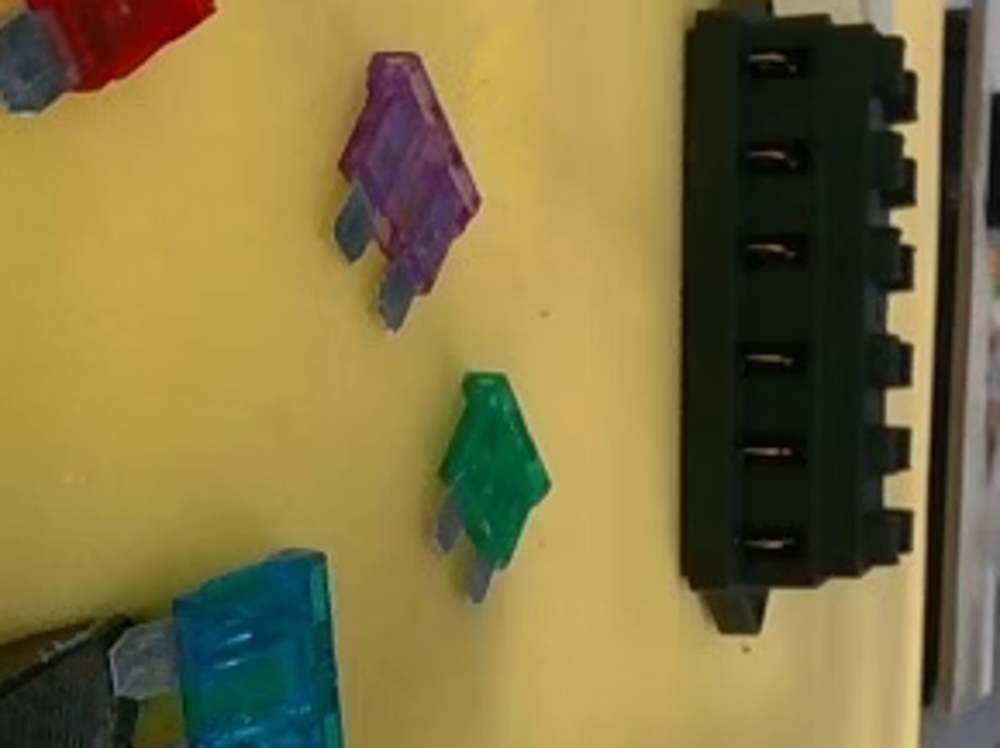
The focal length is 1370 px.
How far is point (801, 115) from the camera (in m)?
0.232
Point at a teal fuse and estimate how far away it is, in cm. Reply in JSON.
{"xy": [243, 649], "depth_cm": 10.1}
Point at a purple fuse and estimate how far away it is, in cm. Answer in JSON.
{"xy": [412, 201], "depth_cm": 13.3}
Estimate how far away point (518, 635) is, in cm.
17.1
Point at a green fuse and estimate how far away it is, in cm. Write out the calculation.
Pixel: (494, 477)
Endpoints: (466, 588), (515, 398)
Size in pixels = √((515 - 466)² + (588 - 398)²) = 196 px
Real size ≈ 2.2 cm
Depth = focal length × real size / size in pixels = 1370 × 2.2 / 196 = 15.4 cm
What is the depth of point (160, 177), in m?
0.101
